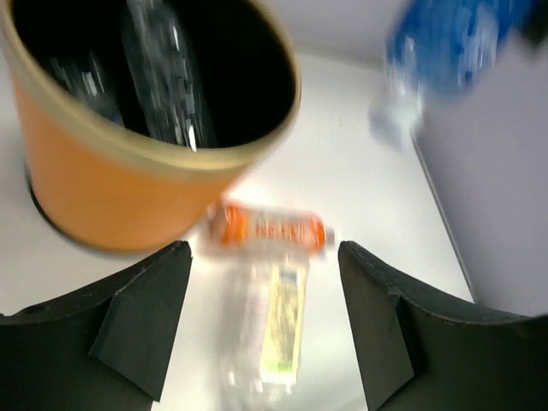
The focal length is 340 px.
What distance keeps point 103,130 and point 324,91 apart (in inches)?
23.83

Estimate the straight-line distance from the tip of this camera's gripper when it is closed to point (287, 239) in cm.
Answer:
34.3

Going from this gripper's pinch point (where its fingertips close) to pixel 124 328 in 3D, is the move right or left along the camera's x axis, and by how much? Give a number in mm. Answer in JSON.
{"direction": "left", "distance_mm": 35}

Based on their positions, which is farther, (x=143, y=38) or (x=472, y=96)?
(x=472, y=96)

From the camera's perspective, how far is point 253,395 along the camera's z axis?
0.446 metres

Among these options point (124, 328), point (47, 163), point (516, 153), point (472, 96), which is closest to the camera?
point (124, 328)

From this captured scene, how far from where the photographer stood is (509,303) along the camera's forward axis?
2.507ft

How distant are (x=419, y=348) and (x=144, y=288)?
0.077 metres

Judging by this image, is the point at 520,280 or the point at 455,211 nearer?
the point at 520,280

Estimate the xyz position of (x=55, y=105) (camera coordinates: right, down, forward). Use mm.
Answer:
(-127, -60, 190)

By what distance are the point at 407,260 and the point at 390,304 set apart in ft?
2.136

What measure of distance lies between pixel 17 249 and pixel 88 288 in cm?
36.3

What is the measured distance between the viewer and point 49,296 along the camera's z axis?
36.8cm

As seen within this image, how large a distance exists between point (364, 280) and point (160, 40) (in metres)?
0.285

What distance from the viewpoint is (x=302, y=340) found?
0.508 meters

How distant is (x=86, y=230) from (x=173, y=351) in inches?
7.09

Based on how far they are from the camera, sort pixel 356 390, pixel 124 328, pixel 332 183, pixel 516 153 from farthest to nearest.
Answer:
pixel 516 153 > pixel 332 183 > pixel 356 390 > pixel 124 328

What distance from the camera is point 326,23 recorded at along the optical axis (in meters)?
0.754

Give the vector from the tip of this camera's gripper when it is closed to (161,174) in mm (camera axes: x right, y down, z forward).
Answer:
(-74, -41, 83)

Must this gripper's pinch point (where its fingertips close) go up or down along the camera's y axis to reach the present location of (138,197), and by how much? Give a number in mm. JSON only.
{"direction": "up", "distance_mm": 27}

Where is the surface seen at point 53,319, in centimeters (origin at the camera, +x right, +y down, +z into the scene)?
(-4.2, 2.1, 6.2)

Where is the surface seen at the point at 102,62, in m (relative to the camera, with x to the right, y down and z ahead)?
(-0.172, -0.145, 0.327)

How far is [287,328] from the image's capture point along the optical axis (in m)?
0.413

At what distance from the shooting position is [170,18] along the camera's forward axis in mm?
301

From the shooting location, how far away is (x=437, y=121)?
859 mm

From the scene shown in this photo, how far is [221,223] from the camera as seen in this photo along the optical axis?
17.80 inches

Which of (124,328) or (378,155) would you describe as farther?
(378,155)
